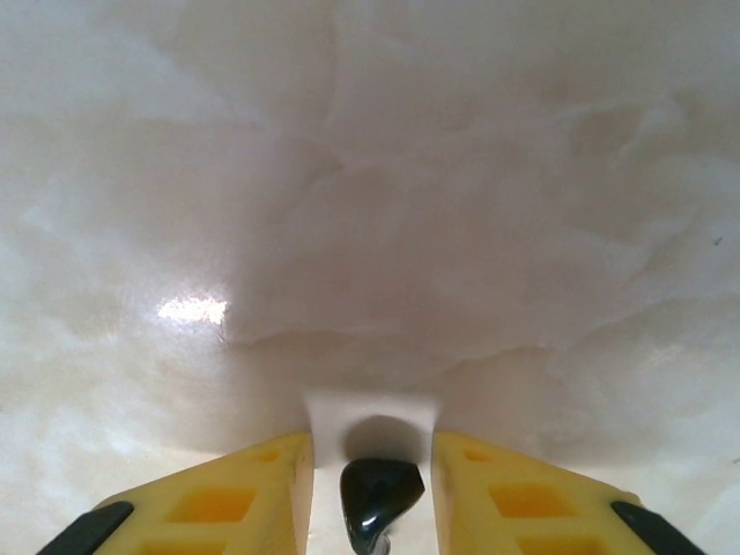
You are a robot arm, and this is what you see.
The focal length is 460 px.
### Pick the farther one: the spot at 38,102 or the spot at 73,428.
spot at 73,428

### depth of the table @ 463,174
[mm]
68

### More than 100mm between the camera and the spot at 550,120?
no

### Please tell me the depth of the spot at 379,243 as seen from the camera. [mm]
74

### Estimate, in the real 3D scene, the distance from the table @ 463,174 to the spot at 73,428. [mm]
93

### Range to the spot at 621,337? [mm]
80

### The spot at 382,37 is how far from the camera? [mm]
61

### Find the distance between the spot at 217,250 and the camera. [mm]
75

